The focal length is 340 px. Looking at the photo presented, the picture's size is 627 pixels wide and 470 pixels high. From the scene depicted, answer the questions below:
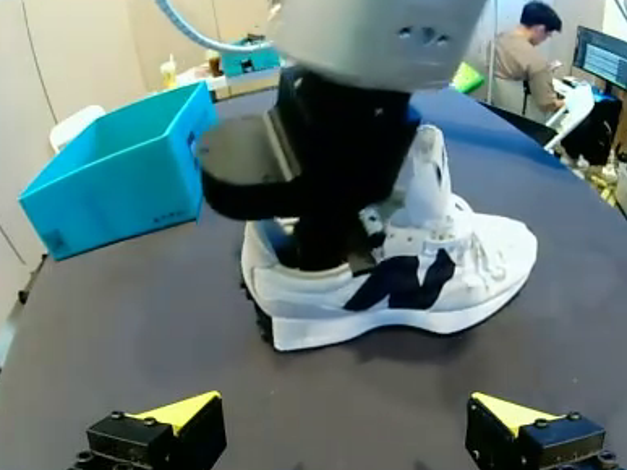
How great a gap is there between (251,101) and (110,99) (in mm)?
1959

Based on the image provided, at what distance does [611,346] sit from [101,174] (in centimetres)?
66.0

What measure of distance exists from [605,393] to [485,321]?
0.146 meters

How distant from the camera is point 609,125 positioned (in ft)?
5.563

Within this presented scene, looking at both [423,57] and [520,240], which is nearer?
[423,57]

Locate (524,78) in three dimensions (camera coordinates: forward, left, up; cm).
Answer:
(148.6, -111.9, 90.1)

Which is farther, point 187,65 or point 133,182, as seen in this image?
point 187,65

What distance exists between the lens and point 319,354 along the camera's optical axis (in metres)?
0.296

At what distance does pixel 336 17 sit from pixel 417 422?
0.882 feet

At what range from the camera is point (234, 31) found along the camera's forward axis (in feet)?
6.823

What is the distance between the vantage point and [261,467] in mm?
220

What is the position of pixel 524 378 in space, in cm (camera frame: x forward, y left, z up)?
(23.8, -18.2, -12.2)

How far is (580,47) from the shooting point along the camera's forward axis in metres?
1.688

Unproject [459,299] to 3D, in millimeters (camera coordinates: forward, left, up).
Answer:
(274, -126, -54)

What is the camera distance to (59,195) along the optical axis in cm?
41.7

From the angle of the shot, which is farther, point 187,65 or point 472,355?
point 187,65

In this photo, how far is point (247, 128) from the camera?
195mm

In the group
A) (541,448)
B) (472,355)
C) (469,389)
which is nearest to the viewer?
(541,448)

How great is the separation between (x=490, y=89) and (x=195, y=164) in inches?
73.92

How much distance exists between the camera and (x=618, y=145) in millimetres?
1773

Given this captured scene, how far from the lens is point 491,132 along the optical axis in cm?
61.9

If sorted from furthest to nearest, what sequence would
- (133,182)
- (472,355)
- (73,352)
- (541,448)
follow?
(133,182), (73,352), (472,355), (541,448)

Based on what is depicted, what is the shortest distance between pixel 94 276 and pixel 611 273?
70.7cm
